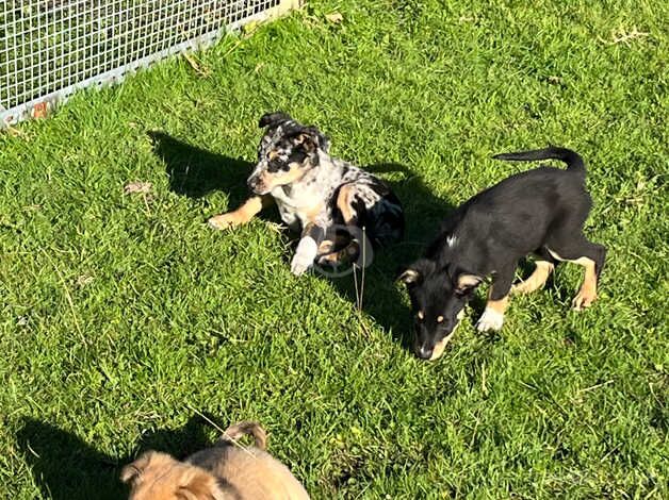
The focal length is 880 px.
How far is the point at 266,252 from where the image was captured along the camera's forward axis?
6.26 m

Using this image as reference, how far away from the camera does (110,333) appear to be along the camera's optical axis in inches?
216

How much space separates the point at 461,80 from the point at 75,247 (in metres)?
3.94

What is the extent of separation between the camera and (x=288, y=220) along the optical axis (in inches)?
255

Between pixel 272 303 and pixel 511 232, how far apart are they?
1638 millimetres

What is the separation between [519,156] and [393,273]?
118 cm

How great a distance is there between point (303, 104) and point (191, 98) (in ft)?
3.19

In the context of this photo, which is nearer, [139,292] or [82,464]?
[82,464]

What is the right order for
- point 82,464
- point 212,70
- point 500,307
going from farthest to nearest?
point 212,70 → point 500,307 → point 82,464

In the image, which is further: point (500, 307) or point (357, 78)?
point (357, 78)

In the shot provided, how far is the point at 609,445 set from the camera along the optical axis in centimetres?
502

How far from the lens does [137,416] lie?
5.00 metres

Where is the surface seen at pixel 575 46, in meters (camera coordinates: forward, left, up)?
(8.62, -2.37, 2.00)

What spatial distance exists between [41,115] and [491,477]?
4.67m

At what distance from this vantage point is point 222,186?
6.79 m

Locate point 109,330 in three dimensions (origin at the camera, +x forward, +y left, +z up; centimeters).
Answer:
(551, 141, -50)

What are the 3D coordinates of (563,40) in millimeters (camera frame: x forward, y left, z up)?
(8688, -2261, 2071)

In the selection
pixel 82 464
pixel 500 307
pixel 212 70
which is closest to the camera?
pixel 82 464

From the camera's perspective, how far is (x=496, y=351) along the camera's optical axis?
554cm

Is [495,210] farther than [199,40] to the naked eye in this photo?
No

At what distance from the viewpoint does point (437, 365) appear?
549cm

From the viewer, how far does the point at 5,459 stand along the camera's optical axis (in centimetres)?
470

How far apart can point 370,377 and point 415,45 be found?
167 inches
